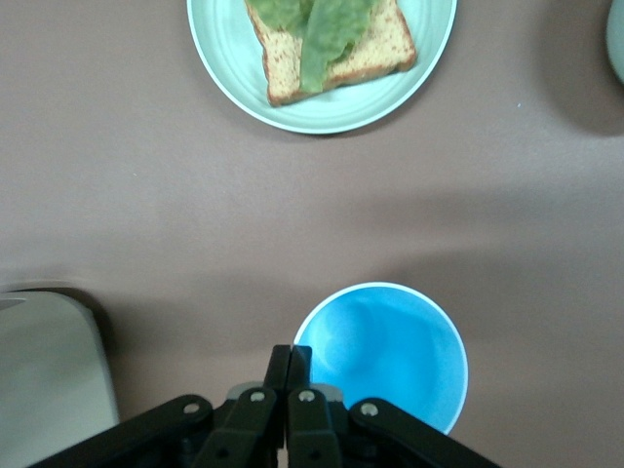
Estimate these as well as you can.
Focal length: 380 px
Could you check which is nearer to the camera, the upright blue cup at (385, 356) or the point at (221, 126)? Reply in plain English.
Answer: The closer one is the upright blue cup at (385, 356).
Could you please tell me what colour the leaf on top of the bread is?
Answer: Green
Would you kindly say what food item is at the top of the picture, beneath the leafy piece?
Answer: A slice of bread
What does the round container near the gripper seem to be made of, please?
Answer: Plastic
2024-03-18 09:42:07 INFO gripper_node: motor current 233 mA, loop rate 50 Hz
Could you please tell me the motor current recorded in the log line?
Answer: The recorded motor current is 233 mA.
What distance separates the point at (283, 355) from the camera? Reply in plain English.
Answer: I'd say 5.9 inches.
